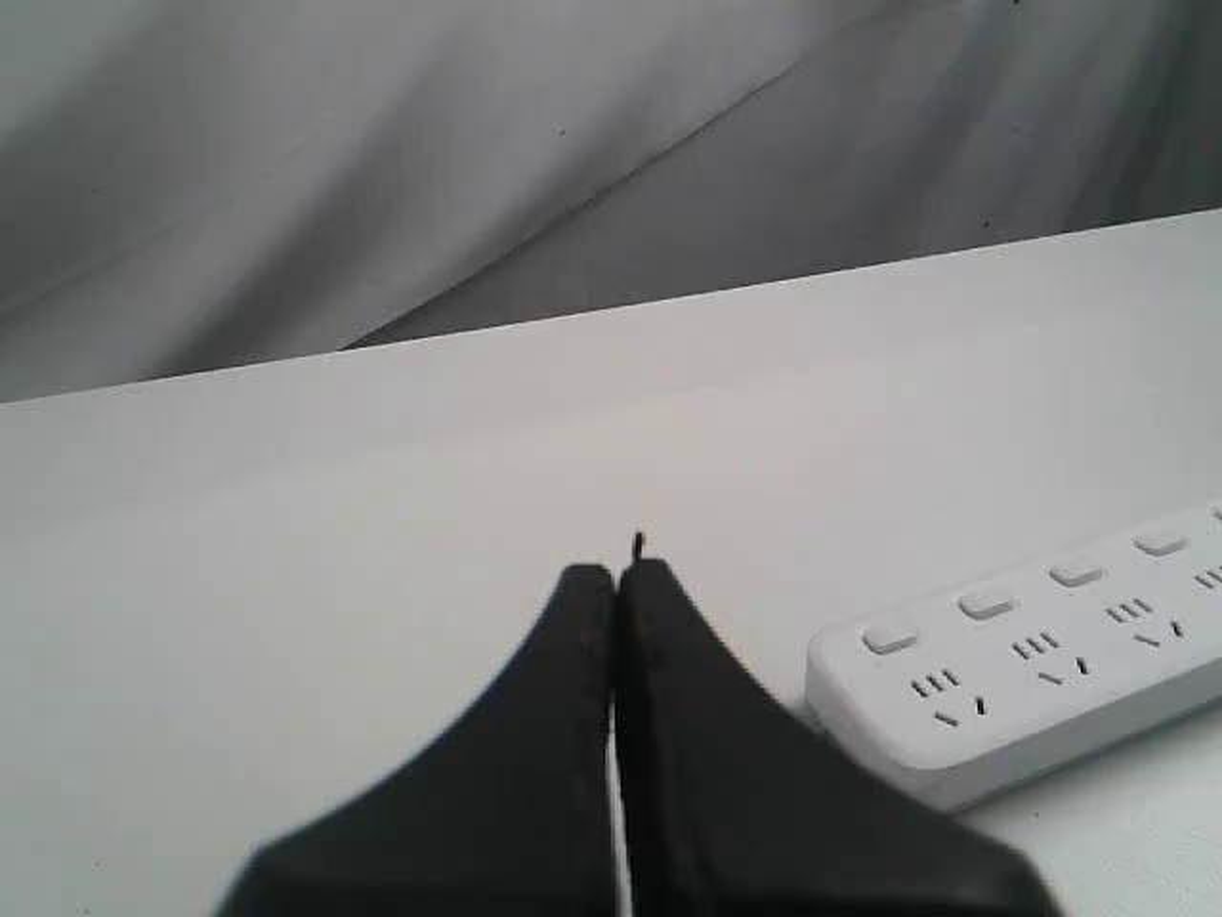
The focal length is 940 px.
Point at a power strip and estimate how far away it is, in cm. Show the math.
Location: (1030, 669)
Edge pixels: (1005, 576), (1068, 762)
Apparent size = √((1068 - 1005)² + (762 - 576)²) = 196 px
Actual size ≈ 7.3 cm
Depth = focal length × actual size / apparent size = 940 × 7.3 / 196 = 35.0 cm
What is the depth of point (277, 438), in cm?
57.9
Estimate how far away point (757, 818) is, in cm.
7.3
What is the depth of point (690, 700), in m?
0.090
